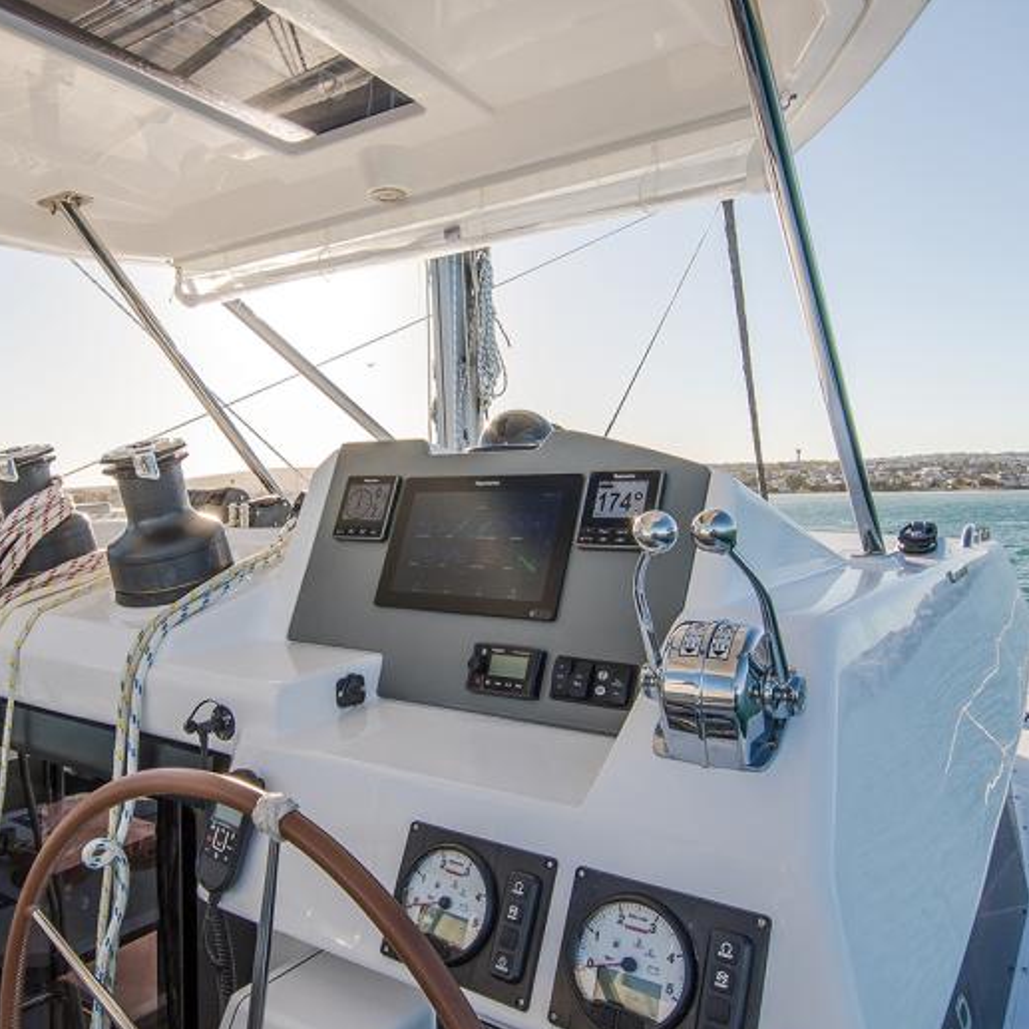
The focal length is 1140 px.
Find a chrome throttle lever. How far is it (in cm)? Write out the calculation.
Pixel: (715, 661)
Opposite edges: (671, 514), (743, 771)
Apparent size = sqrt((743 - 671)^2 + (771 - 514)^2) = 267 px
Physical size ≈ 22.9 cm
Depth = focal length * physical size / apparent size = 1140 * 22.9 / 267 = 97.8 cm
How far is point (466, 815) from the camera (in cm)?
108.5
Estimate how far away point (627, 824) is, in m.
1.00
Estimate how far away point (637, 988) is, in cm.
95.3
